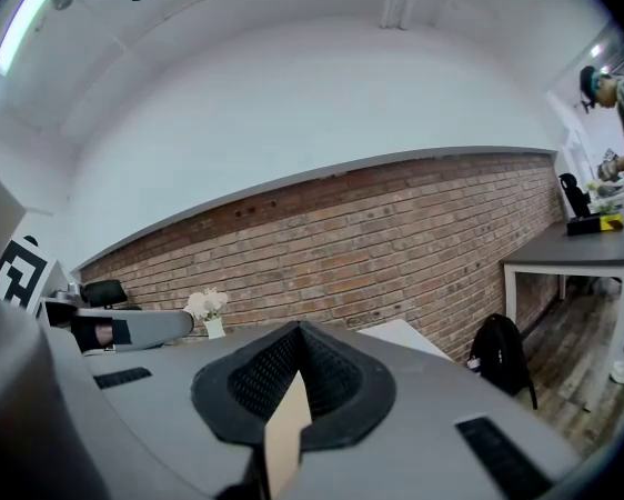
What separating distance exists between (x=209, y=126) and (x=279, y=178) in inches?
23.21

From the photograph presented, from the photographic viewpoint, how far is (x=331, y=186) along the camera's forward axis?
0.809 m

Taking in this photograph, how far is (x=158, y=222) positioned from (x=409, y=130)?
4.684 feet

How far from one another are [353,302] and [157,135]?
1.643 meters

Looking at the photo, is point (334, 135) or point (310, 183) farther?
point (310, 183)

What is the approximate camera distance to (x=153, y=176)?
2.376 feet

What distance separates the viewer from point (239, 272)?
0.814 m

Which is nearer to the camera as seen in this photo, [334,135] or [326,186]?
[334,135]

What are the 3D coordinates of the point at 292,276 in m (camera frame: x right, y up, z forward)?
(-0.093, -0.127, 0.803)

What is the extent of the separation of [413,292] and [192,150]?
4.605ft

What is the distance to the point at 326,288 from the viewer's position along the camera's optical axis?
0.794m

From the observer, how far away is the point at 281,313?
798 millimetres

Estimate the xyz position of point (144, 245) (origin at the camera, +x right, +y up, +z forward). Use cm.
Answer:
(-115.1, 1.7, 84.9)

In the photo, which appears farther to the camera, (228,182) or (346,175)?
(346,175)

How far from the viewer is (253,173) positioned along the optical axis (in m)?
0.687

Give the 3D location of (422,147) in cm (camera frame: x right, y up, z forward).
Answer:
(54.5, 48.6, 65.6)

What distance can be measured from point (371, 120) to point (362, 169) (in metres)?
0.251

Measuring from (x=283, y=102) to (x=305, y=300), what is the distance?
1032 mm

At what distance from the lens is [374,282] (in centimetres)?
78.5

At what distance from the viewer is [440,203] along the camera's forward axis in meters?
0.783

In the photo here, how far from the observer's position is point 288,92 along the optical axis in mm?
696
